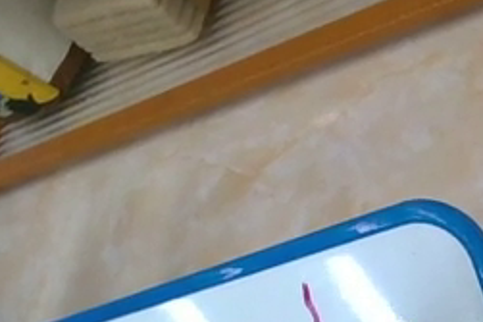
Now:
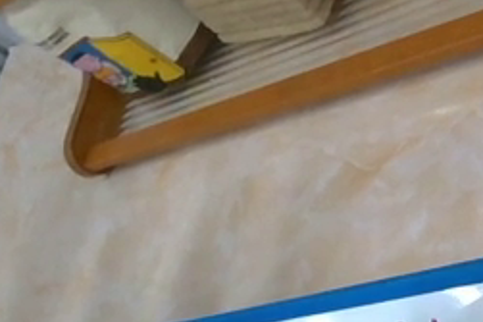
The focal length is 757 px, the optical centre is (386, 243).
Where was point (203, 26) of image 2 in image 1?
[75, 45]
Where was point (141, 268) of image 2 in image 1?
[25, 292]
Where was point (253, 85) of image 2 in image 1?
[130, 102]
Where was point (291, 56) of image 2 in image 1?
[167, 71]
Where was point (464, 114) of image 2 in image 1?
[337, 115]
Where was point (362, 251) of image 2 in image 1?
[248, 252]
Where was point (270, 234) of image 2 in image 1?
[156, 245]
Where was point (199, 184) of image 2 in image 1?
[81, 203]
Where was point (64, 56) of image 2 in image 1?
out of view
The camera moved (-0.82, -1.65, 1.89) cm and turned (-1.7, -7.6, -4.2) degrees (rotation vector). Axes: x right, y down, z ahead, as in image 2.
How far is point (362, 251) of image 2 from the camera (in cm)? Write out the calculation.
Same point in image 1: (248, 252)
Lens distortion: small
With the camera's turn undone = (248, 252) rotated by (1.7, 7.6, 4.2) degrees = (350, 223)
Shift in y = 223 − 251 = -28 px
Pixels from centre = 223 − 243 = -20 px
Depth = (focal length × move down − pixels from centre × move ahead) / shift = (757 × (-1.65) − (-20) × 1.89) / (-28) = (-1249.05 − (-37.8)) / (-28) = -1211.25 / (-28) = 43.3 cm
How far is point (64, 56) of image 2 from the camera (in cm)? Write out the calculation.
Same point in image 1: out of view, so can't triangulate
Depth ≈ 55.0 cm
